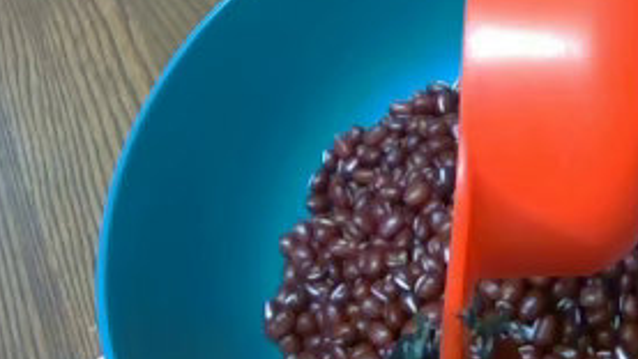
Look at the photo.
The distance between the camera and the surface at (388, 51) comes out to 9 in.
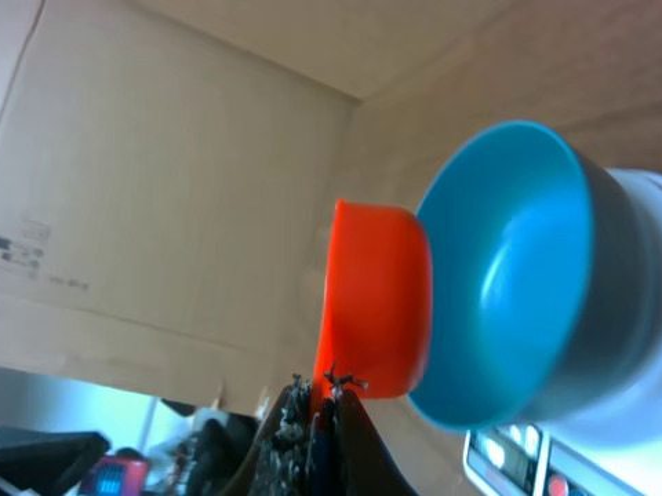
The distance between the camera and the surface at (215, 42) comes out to 36 in.
